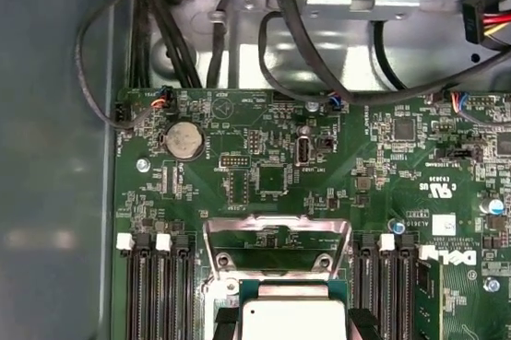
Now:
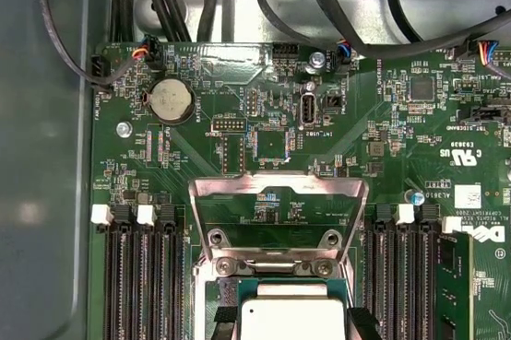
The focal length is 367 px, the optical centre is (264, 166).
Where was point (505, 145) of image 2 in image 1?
[477, 179]
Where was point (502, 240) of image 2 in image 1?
[473, 263]
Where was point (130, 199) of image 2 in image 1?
[148, 226]
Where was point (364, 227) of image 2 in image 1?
[353, 251]
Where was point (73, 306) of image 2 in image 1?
[99, 320]
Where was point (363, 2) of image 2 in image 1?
[353, 50]
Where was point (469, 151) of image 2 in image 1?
[445, 185]
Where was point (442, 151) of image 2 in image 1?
[421, 185]
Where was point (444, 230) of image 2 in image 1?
[420, 257]
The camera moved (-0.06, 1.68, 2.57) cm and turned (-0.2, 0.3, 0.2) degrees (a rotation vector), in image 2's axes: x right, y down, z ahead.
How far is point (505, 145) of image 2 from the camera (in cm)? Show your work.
In image 1: (477, 179)
Lens distortion: small
With the camera's turn undone = (477, 179) rotated by (0.2, -0.3, -0.2) degrees = (474, 177)
Disparity in y = 177 - 145 = 32 px
Pixels from centre = 177 - 166 = 11 px
Depth = (focal length × move down - pixels from centre × move ahead) / disparity = (367 × 1.68 - 11 × 2.57) / 32 = (616.56 - 28.27) / 32 = 588.29 / 32 = 18.4 cm
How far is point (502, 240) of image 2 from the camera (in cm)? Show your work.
In image 1: (473, 263)
Lens distortion: small
With the camera's turn undone = (473, 263) rotated by (0.2, -0.3, -0.2) degrees = (471, 261)
Disparity in x = 471 - 502 = -31 px
Pixels from centre = 471 - 264 = 207 px
Depth = (focal length × move right - pixels from centre × move ahead) / disparity = (367 × (-0.06) - 207 × 2.57) / (-31) = (-22.02 - 531.99) / (-31) = -554.01 / (-31) = 17.9 cm
